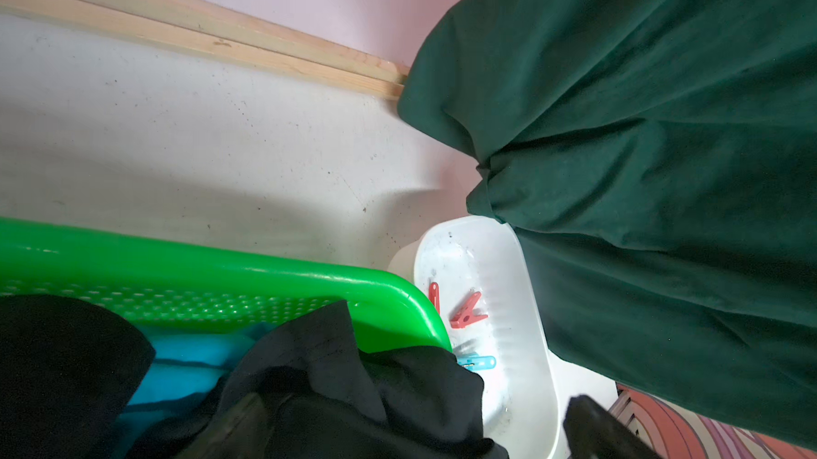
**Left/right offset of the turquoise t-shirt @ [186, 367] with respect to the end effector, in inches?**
4.8 inches left.

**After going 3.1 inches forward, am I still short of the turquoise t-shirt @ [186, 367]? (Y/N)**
N.

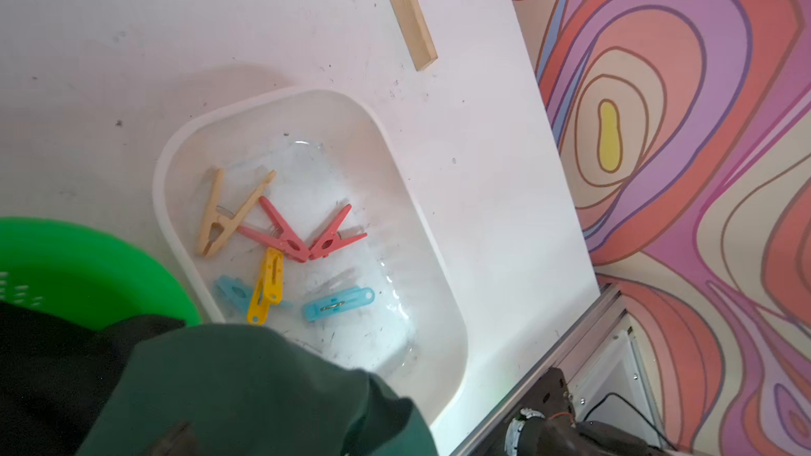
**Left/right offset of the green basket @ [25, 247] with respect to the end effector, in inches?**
5.0 inches left.

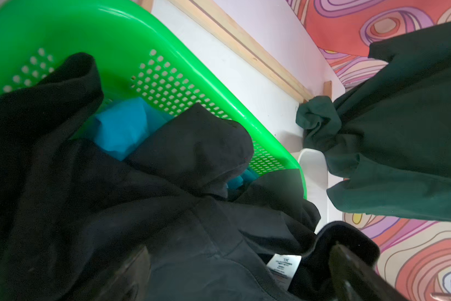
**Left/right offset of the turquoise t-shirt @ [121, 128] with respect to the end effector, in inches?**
3.9 inches left.

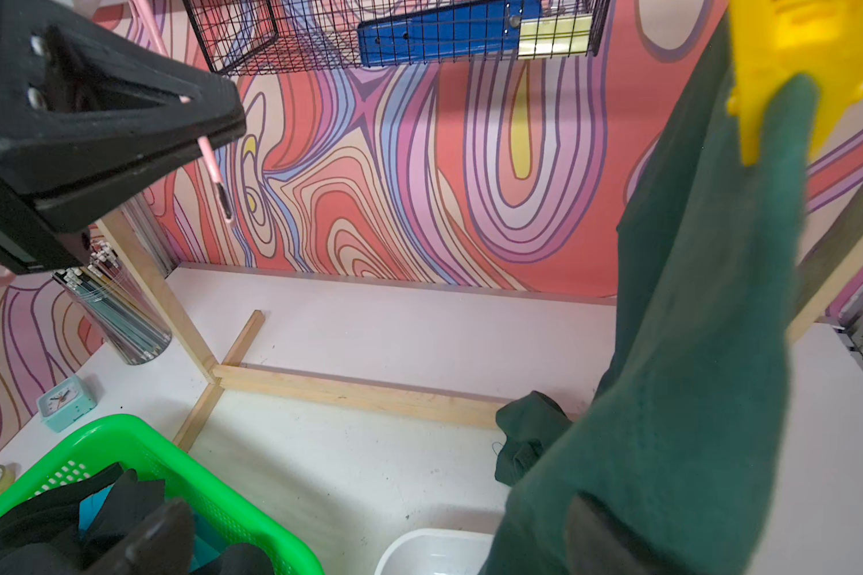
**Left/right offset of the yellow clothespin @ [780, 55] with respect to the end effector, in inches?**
2.5 inches right.

